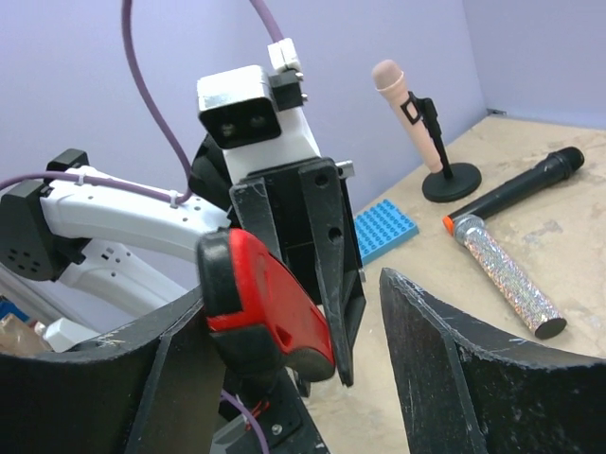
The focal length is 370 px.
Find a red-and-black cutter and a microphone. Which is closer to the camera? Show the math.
Red-and-black cutter: at (268, 326), depth ~ 9.5 cm
Microphone: at (390, 82), depth ~ 59.5 cm
Compare the depths: 9.5 < 59.5
Answer: red-and-black cutter
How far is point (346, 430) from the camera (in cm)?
47.3
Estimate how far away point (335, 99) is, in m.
0.76
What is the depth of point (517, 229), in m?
0.59
